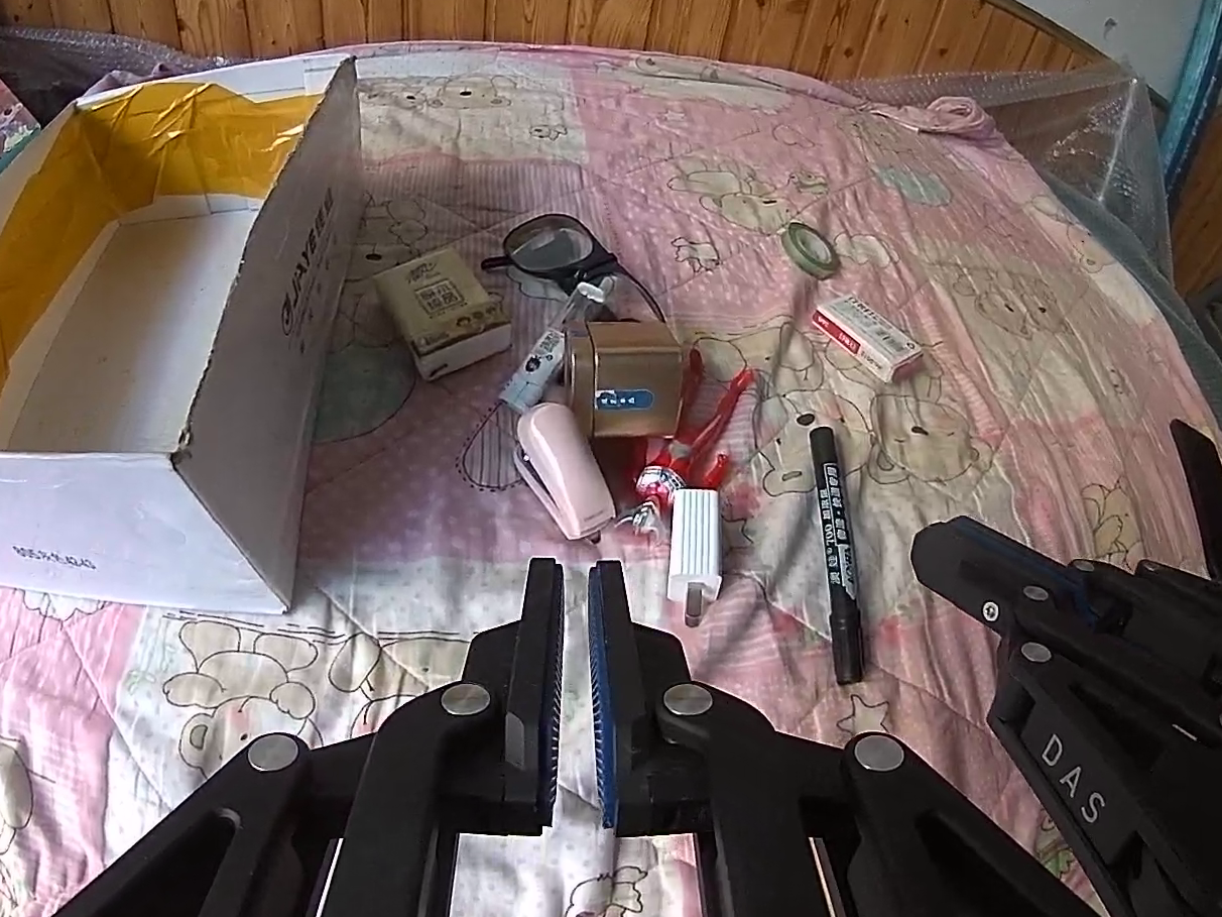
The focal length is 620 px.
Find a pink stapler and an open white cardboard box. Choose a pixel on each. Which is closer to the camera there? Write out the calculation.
Pink stapler: at (567, 469), depth ≈ 26.9 cm
Open white cardboard box: at (242, 377), depth ≈ 19.6 cm
Compare the depths: 19.6 < 26.9
Closer: open white cardboard box
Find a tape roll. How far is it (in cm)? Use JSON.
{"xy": [812, 248], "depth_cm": 44.0}
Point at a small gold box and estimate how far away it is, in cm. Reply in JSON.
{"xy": [618, 384], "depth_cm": 28.4}
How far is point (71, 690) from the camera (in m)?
0.195
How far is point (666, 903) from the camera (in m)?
0.184
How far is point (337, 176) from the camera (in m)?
0.315
